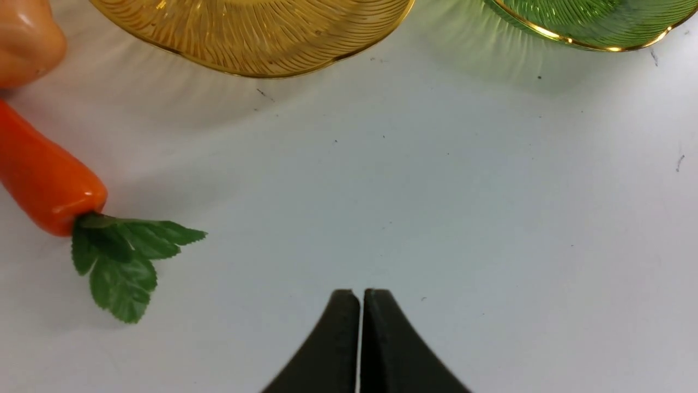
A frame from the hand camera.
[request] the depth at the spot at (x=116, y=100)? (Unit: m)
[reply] 0.319
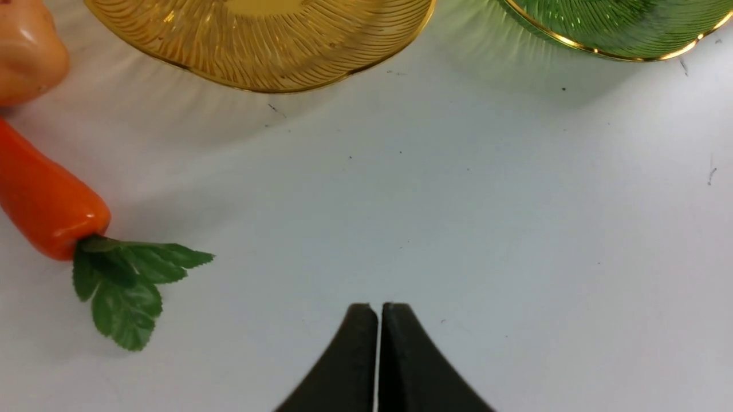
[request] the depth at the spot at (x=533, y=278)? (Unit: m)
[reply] 0.360
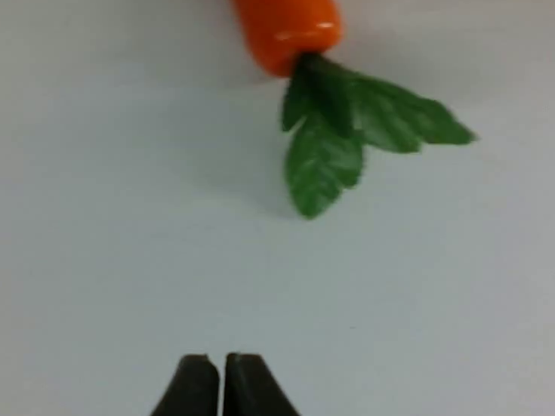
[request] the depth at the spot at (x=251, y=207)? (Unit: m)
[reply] 0.300
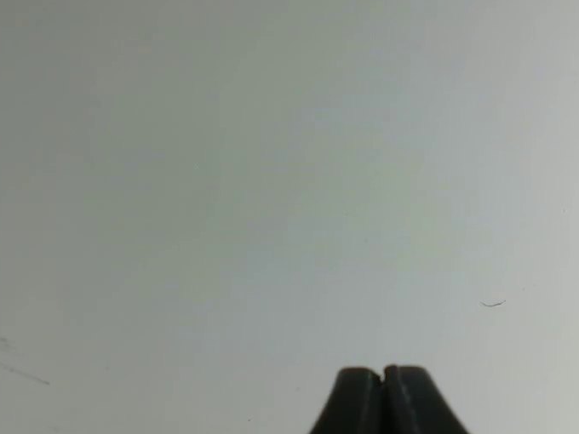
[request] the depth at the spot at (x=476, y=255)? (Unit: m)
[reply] 0.413
